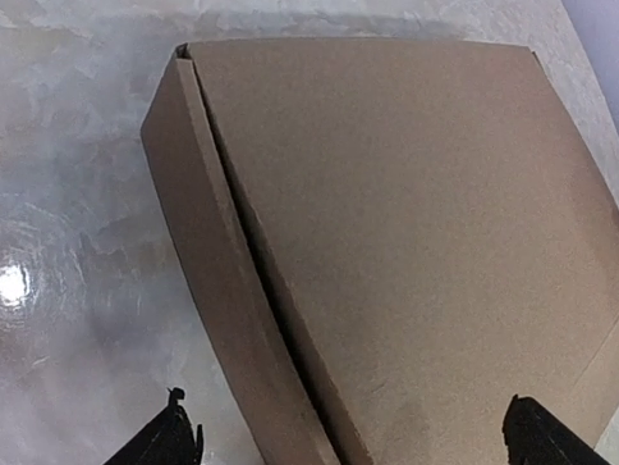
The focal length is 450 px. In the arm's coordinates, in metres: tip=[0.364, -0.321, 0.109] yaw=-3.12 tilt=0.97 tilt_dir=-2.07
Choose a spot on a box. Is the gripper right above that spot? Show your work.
Box: pixel (403, 244)
Going straight down, the gripper lands at: (209, 394)
Error right in the image ≈ 0.042 m
Error up in the image ≈ 0.054 m
Image right, in the arm's axes = (cos(yaw), sin(yaw)) = (cos(-3.12), sin(-3.12)) = (-1.000, -0.022)
Image up, in the arm's axes = (-sin(yaw), cos(yaw)) = (0.022, -1.000)
Move = error right * image right + error up * image up = 0.042 * (-1.000, -0.022) + 0.054 * (0.022, -1.000) = (-0.041, -0.055) m
New position = tip + move = (0.364, -0.321) + (-0.041, -0.055) = (0.323, -0.376) m
Distance to move = sqrt((-0.041)^2 + (-0.055)^2) = 0.069 m
Lined up (within 0.02 m)? 0.069 >= 0.02, so no
